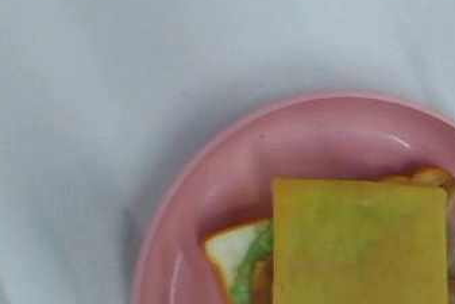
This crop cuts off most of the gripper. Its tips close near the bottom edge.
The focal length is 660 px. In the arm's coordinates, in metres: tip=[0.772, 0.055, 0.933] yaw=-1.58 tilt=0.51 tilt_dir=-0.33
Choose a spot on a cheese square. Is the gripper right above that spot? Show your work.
Cheese square: pixel (359, 291)
Going straight down, the gripper lands at: (143, 242)
Offset right in the image ≈ 0.095 m
Offset up in the image ≈ -0.020 m
Image right, in the arm's axes = (cos(yaw), sin(yaw)) = (cos(-1.58), sin(-1.58)) = (-0.009, -1.000)
Image up, in the arm's axes = (-sin(yaw), cos(yaw)) = (1.000, -0.009)
Move = offset right * image right + offset up * image up = 0.095 * (-0.009, -1.000) + (-0.020) * (1.000, -0.009) = (-0.021, -0.095) m
Target = tip + move = (0.772, 0.055) + (-0.021, -0.095) = (0.751, -0.040) m
Distance to move = sqrt((-0.021)^2 + (-0.095)^2) = 0.097 m
Lined up (within 0.02 m)? 0.097 >= 0.02, so no
